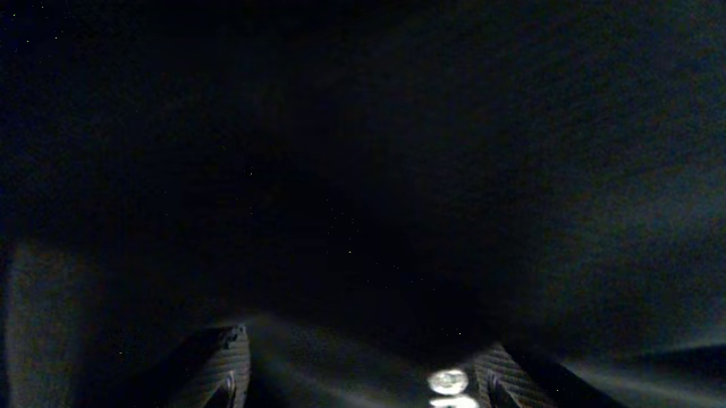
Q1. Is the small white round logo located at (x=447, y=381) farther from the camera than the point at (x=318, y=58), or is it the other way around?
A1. The small white round logo located at (x=447, y=381) sits farther back.

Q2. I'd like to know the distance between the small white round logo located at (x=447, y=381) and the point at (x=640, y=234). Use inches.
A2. I get 2.5 in.

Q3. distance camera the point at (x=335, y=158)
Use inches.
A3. About 3.2 in.

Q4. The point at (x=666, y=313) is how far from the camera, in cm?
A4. Roughly 9.3 cm from the viewpoint.

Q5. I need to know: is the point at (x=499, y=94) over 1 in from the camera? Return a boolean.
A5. True

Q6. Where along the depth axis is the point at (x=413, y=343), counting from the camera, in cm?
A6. Around 10.0 cm.

